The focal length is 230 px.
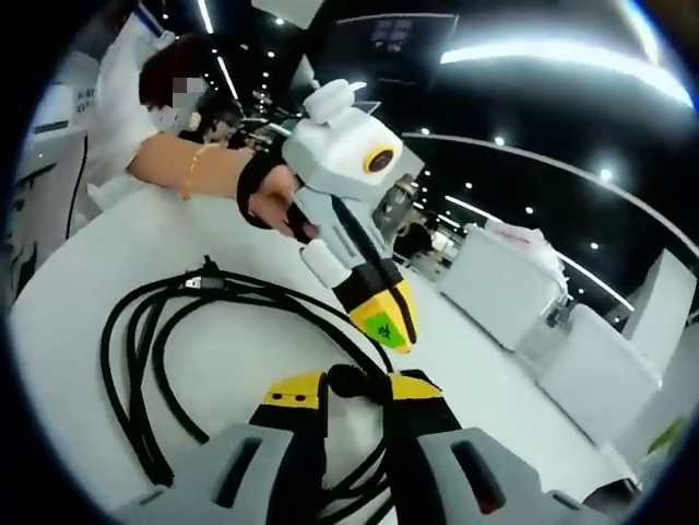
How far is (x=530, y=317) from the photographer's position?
1.702 ft

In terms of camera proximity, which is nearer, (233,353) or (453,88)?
(233,353)

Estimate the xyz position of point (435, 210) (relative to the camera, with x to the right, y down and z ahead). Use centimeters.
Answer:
(178.2, -126.1, 525.9)

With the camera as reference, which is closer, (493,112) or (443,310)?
(443,310)

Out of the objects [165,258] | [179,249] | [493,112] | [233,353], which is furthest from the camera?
[493,112]

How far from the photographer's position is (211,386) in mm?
79

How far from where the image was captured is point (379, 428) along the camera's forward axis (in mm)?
115

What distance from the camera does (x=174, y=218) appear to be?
0.595 feet

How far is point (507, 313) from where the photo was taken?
578 millimetres

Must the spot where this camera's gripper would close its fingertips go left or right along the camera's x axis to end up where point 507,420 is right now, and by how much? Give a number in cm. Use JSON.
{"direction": "right", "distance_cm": 16.7}

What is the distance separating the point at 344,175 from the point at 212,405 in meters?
0.153

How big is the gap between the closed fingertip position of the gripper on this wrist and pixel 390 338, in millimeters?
22

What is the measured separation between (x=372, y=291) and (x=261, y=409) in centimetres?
9.6

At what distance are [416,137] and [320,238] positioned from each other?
5.056 meters

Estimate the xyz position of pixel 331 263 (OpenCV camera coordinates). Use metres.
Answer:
(-0.018, 0.000, 0.140)

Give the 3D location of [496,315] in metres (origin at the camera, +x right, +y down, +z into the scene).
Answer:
(0.413, 0.161, 0.606)

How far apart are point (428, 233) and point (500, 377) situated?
2726 mm

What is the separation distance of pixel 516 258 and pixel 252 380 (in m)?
0.719

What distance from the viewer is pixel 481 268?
68.8 centimetres

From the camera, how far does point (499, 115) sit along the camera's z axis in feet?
7.035

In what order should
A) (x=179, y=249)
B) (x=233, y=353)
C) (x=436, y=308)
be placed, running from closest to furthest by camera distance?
1. (x=233, y=353)
2. (x=179, y=249)
3. (x=436, y=308)

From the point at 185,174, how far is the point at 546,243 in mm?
819

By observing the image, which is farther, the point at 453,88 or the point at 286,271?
the point at 453,88

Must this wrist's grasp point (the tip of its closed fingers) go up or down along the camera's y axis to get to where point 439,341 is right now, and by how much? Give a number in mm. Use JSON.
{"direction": "down", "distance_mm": 64}

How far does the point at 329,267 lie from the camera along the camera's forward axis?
0.141 meters

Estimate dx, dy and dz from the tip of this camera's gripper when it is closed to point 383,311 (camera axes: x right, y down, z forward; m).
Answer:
(0.003, -0.025, 0.014)

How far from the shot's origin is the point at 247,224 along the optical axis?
290 millimetres
